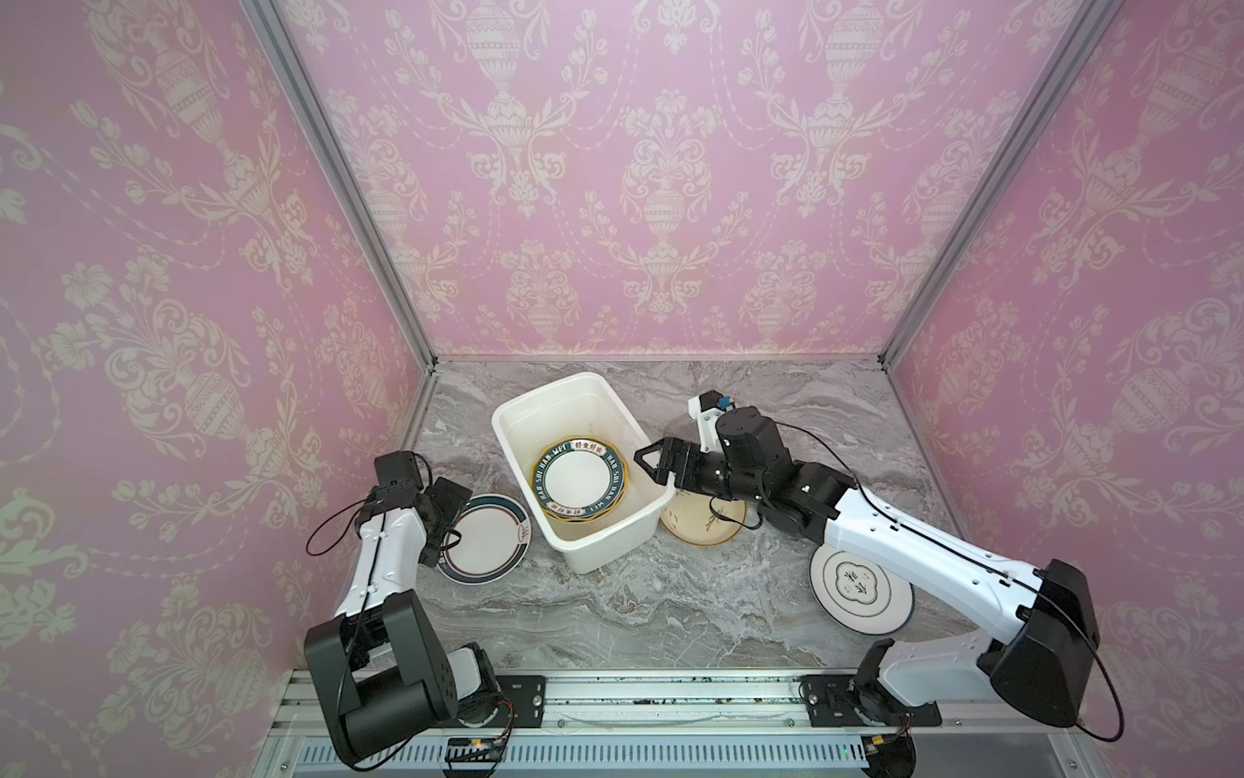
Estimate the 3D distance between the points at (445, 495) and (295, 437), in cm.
26.3
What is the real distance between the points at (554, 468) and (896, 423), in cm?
78.6
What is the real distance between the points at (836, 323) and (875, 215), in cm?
28.7
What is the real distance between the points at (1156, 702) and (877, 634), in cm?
33.2
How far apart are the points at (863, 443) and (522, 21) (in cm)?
101.7
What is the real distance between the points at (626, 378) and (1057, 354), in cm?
82.4
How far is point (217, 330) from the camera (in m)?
0.650
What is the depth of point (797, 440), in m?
1.079
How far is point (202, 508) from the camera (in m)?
0.629
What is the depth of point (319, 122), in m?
0.812
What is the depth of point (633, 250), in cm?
103.6
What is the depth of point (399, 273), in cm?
107.5
